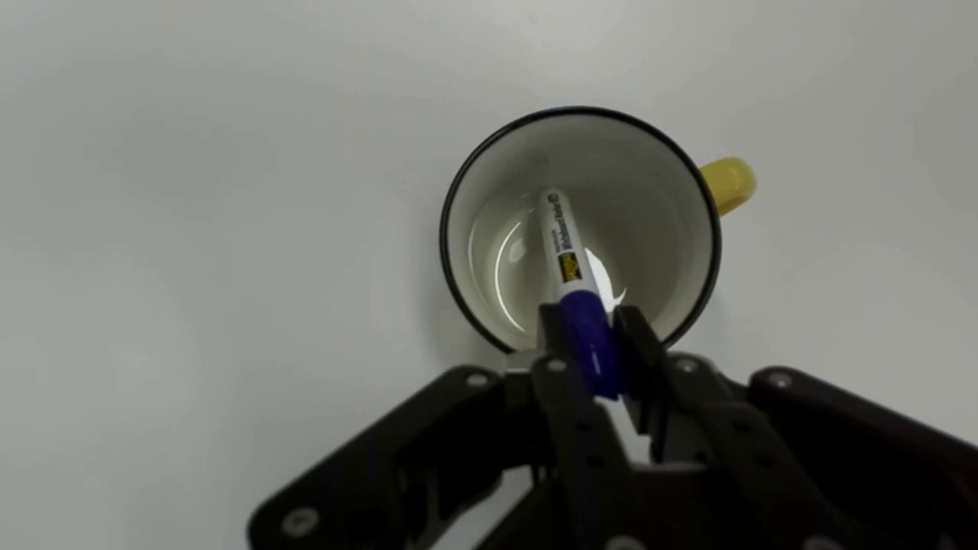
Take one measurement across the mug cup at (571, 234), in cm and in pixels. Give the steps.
Real span ≈ 9.7 cm
Edges: (450, 187), (711, 290)
Span in pixels = √((711 - 450)² + (290 - 187)²) = 281 px
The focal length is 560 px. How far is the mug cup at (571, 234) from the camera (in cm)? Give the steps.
Depth = focal length × real span / span in pixels = 560 × 9.7 / 281 = 19.3 cm
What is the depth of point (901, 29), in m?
0.286
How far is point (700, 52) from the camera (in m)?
0.292
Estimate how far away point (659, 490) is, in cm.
9.0
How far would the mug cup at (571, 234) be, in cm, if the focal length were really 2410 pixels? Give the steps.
Depth = focal length × real span / span in pixels = 2410 × 9.7 / 281 = 83.2 cm
